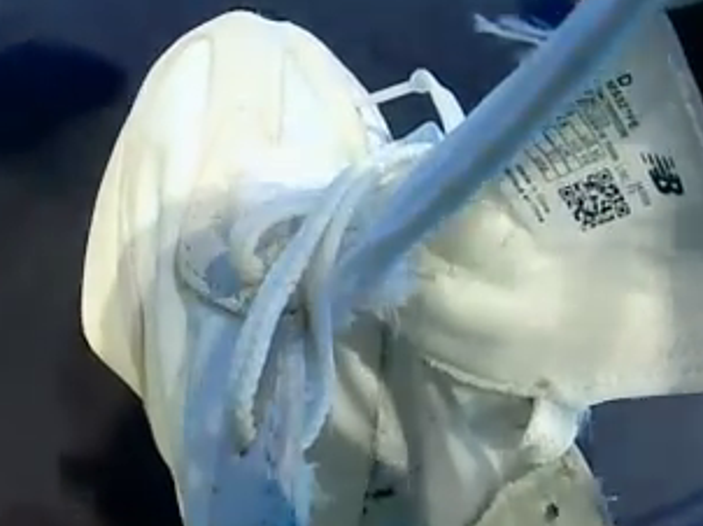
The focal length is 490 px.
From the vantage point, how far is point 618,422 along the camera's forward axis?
23.2cm

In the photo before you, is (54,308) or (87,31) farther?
(87,31)

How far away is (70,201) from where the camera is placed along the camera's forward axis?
203 millimetres

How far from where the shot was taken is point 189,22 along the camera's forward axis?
242mm

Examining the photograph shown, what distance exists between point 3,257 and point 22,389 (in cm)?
6.5

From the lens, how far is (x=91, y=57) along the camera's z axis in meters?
0.226

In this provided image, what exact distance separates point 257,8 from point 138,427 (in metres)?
0.231

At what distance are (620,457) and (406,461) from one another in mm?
157

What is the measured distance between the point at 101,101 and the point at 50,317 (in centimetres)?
11.5

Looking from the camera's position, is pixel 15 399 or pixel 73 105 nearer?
pixel 15 399

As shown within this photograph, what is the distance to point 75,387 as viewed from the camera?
0.598ft

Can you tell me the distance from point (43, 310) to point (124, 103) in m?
0.112

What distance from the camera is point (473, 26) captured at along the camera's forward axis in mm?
280

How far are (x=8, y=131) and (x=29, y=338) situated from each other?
115 mm

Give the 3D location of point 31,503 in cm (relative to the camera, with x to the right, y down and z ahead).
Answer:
(-13.7, 10.5, 16.3)

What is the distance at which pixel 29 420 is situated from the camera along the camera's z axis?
6.83 inches

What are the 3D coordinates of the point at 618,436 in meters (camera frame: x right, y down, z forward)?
(0.152, 0.084, 0.231)

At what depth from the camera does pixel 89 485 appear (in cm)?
17.2

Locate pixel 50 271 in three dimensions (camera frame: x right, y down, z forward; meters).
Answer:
(-0.135, 0.000, 0.193)

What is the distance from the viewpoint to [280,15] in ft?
0.833

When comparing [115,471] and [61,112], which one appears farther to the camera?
[61,112]
